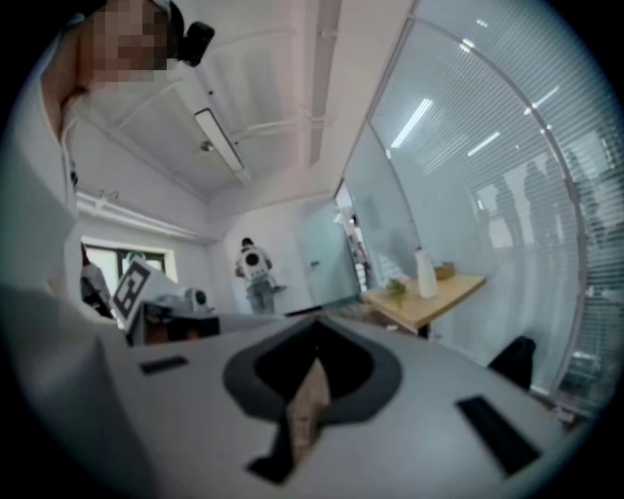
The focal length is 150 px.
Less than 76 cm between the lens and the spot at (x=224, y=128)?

no

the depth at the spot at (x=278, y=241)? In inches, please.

about 125.8 in

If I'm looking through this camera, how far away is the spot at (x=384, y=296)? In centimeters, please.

about 83.7 cm

